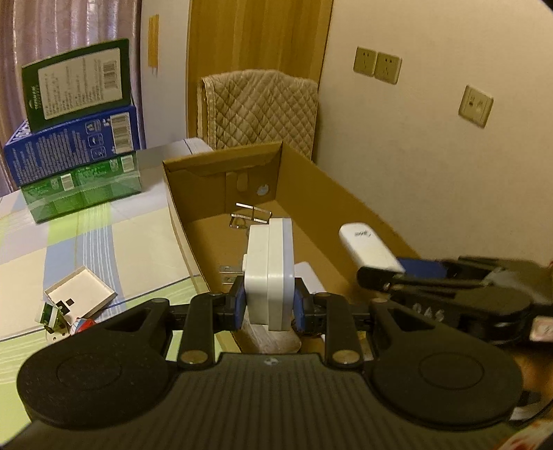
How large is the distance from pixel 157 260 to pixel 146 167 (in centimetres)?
30.3

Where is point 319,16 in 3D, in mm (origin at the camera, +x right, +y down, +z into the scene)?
(153, -706, 667)

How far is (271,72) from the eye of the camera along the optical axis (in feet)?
2.238

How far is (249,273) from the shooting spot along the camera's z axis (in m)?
0.132

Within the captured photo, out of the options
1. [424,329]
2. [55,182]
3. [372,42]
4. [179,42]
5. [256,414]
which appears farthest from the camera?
[372,42]

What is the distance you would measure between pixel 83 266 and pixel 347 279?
0.421 metres

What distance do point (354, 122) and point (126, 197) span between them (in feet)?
2.410

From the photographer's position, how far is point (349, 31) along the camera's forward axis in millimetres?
669

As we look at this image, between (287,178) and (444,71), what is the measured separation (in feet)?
1.799

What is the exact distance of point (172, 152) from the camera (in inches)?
24.87

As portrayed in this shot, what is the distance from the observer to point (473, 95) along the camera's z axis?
462mm

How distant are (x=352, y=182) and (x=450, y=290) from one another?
839 mm

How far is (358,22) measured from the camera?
2.059 ft

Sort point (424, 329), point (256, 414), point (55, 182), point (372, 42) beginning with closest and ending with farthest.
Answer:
1. point (256, 414)
2. point (424, 329)
3. point (55, 182)
4. point (372, 42)

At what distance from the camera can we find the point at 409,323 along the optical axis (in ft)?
0.259

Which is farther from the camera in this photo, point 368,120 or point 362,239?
point 368,120

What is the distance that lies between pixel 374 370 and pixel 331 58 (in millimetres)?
973

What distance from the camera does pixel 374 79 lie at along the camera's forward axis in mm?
689

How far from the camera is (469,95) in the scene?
47.1 cm

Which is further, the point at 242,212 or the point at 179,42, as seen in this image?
the point at 179,42

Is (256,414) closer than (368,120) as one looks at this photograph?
Yes

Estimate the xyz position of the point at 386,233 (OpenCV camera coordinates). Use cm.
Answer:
(13.2, 1.0, 29.3)

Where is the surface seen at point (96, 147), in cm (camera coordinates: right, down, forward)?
(-32.6, -13.9, 37.3)
